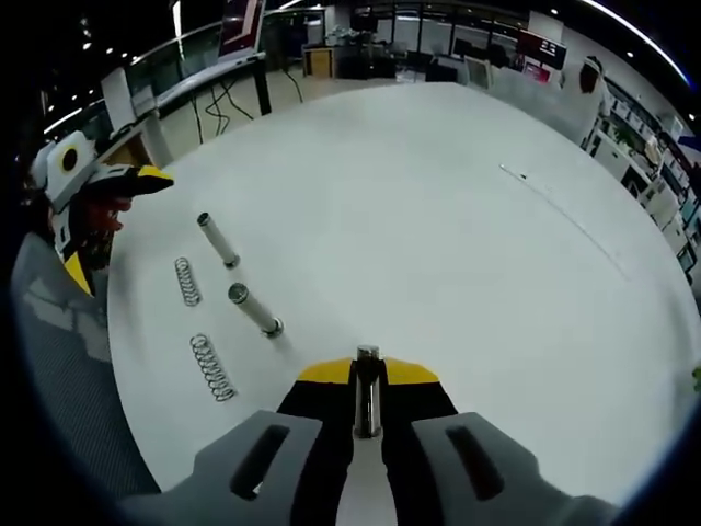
Prompt: With the point at <490, 263> as zero, what's the depth of the point at <290, 147>?
[A] 13 cm
[B] 7 cm
Response: [A] 13 cm

Prompt: Camera-wise, the point at <484, 206> or the point at <336, 159>, which is closer?
[A] the point at <336, 159>
[B] the point at <484, 206>
Response: [B] the point at <484, 206>

Prompt: What's the camera's distance to the point at <379, 196>?
[A] 40 cm
[B] 24 cm
Response: [B] 24 cm

Prompt: Which sits closer to the camera, the point at <320, 207> or the point at <231, 178>, in this frame?
[A] the point at <231, 178>
[B] the point at <320, 207>
Response: [B] the point at <320, 207>

Prompt: how far apart the point at <379, 196> and the point at <336, 159>
[A] 5 cm
[B] 10 cm
[C] 19 cm
Response: [B] 10 cm

